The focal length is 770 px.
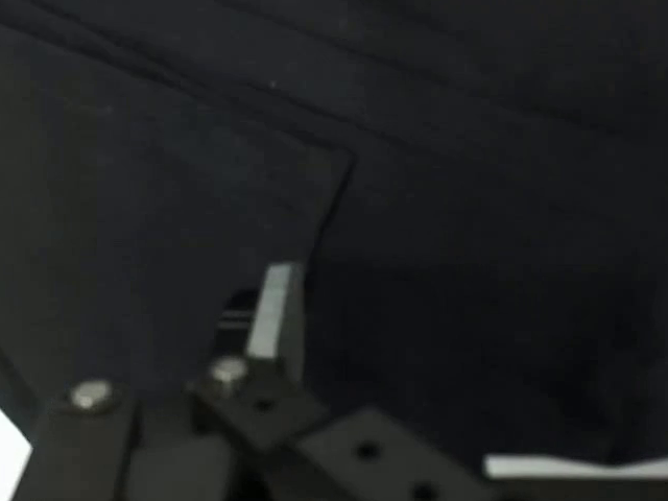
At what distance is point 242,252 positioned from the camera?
0.759ft

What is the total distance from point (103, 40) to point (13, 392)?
0.394 feet

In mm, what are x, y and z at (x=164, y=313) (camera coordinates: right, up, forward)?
(-53, -20, 243)

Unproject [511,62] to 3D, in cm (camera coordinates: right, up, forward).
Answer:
(4.7, 5.0, 19.7)

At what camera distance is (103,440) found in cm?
10.1

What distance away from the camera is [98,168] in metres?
0.236

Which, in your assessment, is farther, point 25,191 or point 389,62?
point 25,191

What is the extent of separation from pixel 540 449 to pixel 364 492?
0.150 m

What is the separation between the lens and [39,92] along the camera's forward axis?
233mm

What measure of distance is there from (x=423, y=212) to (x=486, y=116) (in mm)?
32

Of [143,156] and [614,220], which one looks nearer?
[614,220]

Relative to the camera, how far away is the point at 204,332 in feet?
0.793

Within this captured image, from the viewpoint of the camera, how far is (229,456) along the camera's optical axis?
11.4 cm

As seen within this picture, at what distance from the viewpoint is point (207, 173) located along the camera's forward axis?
227 millimetres

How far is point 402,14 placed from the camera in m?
0.202

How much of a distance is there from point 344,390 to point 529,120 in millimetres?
97

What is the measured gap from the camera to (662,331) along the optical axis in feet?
0.672

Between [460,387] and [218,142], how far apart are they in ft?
0.330

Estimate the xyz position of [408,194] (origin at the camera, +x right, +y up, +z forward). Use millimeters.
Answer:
(21, 16, 214)

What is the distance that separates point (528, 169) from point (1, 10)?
0.162m
